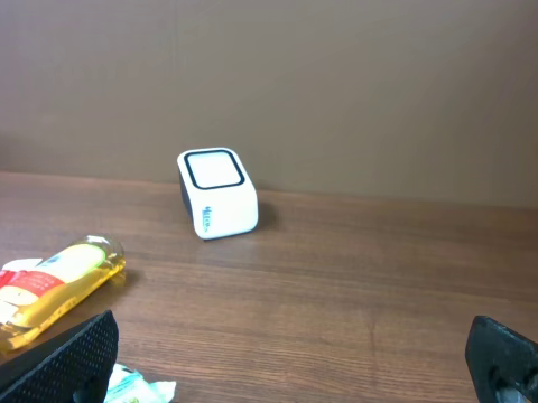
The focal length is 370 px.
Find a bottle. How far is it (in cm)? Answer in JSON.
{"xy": [22, 307], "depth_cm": 30.2}
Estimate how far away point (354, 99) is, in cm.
55.5
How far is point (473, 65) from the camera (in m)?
0.52
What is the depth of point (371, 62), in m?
0.53
